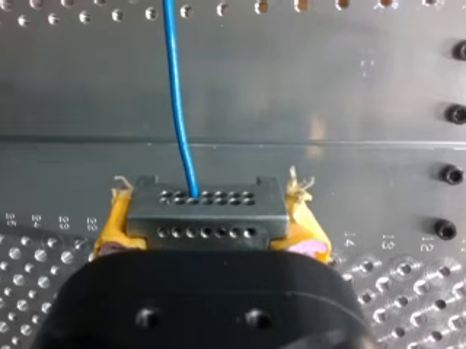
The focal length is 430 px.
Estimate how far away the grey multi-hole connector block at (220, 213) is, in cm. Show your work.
Real size ~ 4.3 cm
Edge pixels: (128, 212), (287, 214)
Apparent size = sqrt((287 - 128)**2 + (214 - 212)**2) = 159 px
Distance from the camera = focal length * real size / apparent size = 430 * 4.3 / 159 = 11.6 cm
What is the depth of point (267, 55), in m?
0.233
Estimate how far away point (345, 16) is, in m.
0.220
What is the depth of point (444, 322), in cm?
24.9
